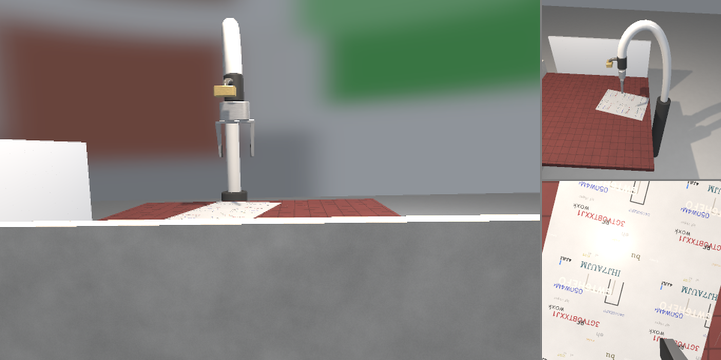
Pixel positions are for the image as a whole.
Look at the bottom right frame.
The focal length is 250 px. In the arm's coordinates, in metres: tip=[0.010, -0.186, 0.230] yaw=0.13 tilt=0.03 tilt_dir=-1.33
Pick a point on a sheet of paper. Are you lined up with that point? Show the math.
Sheet of paper: pixel (629, 260)
Where the gripper would land: (602, 287)
Offset right in the image ≈ 0.031 m
Offset up in the image ≈ 0.030 m
Image right, in the arm's axes = (cos(yaw), sin(yaw)) = (cos(0.13), sin(0.13)) = (0.992, 0.130)
Image up, in the arm's axes = (-sin(yaw), cos(yaw)) = (-0.130, 0.992)
Move = offset right × image right + offset up × image up = 0.031 × (0.992, 0.130) + 0.030 × (-0.130, 0.992) = (0.027, 0.034) m
Goal = tip + move = (0.010, -0.186) + (0.027, 0.034) = (0.037, -0.152) m
Distance to move = √(0.027² + 0.034²) = 0.043 m
Lined up (within 0.02 m)? 0.043 ≥ 0.02, so no
